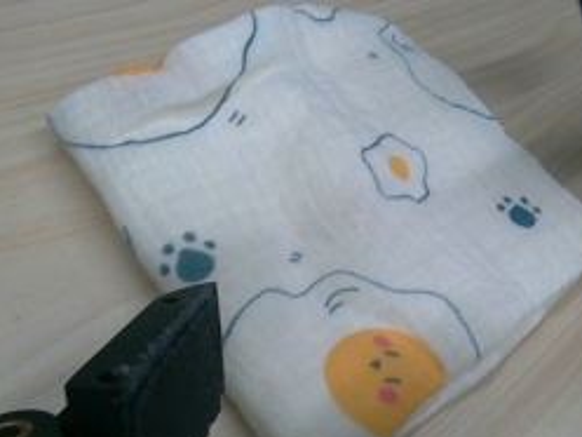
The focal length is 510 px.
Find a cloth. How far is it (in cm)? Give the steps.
Location: (306, 170)
Edges: (196, 35), (471, 383)
Apparent size = √((471 - 196)² + (383 - 35)²) = 444 px
Actual size ≈ 14.3 cm
Depth = focal length · actual size / apparent size = 510 · 14.3 / 444 = 16.4 cm
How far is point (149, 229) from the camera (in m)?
0.141
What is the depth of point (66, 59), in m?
0.185
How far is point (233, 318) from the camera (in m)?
0.135
